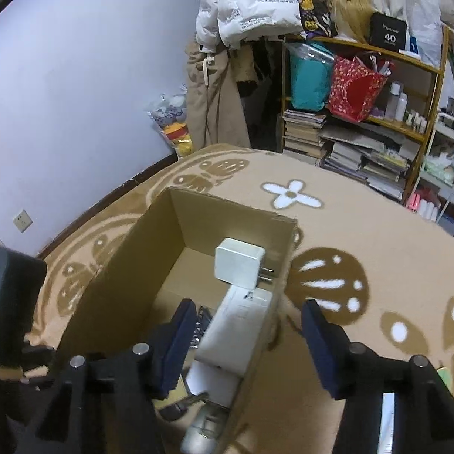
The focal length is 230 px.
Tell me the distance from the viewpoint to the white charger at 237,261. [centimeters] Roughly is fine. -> Approx. 24 cm.
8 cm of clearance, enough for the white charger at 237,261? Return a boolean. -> True
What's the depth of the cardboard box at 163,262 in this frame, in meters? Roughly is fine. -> Approx. 0.26 m.
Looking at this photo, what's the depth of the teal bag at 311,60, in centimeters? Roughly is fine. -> Approx. 64 cm.
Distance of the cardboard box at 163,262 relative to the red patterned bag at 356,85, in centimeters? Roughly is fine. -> Approx. 86 cm.
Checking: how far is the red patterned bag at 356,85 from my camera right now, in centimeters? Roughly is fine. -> Approx. 61 cm.
